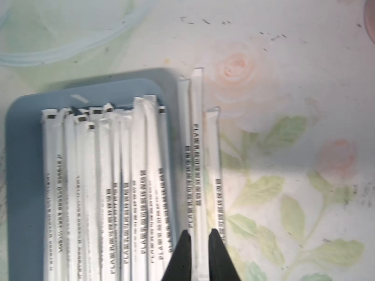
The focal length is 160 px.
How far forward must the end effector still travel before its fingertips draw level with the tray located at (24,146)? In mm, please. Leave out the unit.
107
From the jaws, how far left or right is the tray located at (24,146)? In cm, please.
left: 20.9
